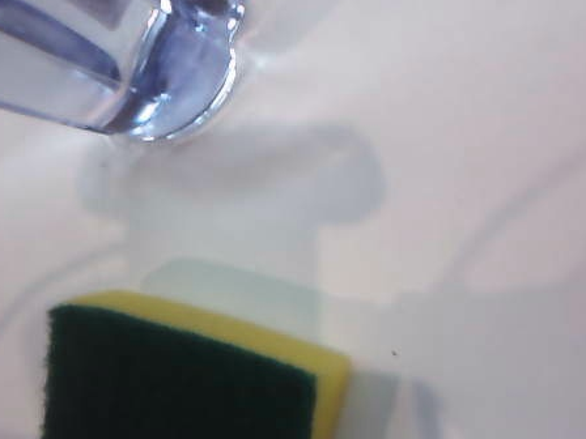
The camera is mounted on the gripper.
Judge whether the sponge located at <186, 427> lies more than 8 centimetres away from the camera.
Yep.

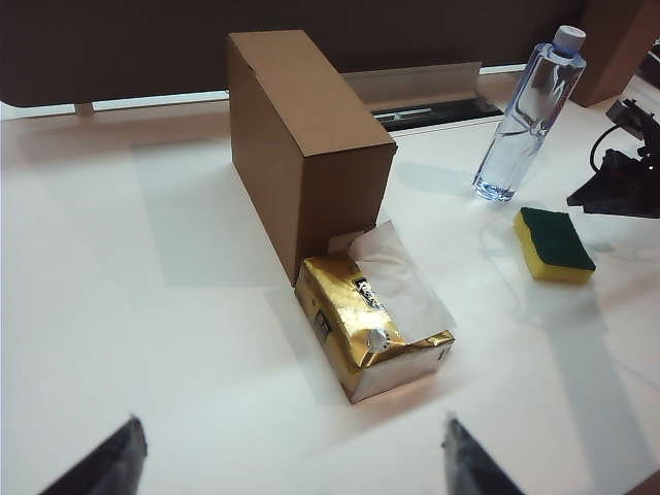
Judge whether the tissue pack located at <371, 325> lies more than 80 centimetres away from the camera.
Nope.

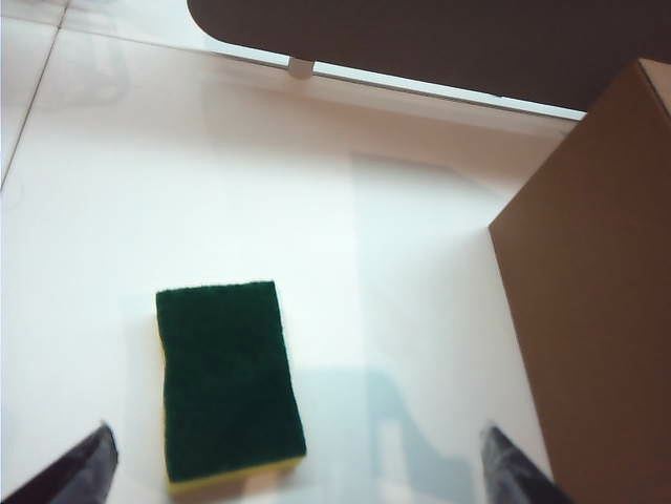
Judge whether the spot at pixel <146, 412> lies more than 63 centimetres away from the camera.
Nope.

